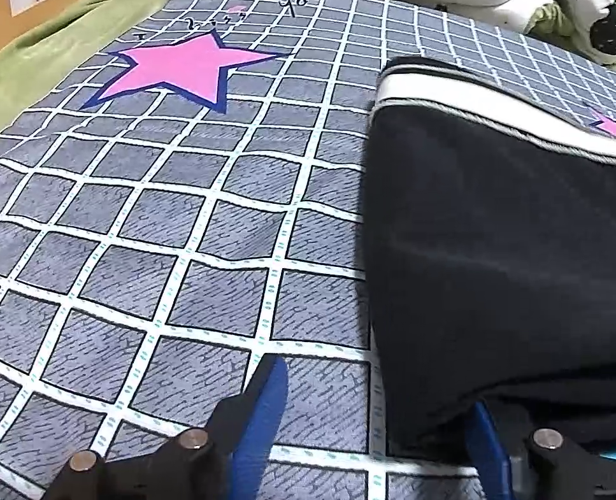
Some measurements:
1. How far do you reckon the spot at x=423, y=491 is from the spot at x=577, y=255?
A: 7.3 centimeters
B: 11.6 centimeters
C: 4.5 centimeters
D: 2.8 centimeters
B
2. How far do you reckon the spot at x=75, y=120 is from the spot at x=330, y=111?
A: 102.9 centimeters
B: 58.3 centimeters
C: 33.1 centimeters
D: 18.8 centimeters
D
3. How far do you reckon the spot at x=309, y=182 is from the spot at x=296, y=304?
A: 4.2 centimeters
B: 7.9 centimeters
B
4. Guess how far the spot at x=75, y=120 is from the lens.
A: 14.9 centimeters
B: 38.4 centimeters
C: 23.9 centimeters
C
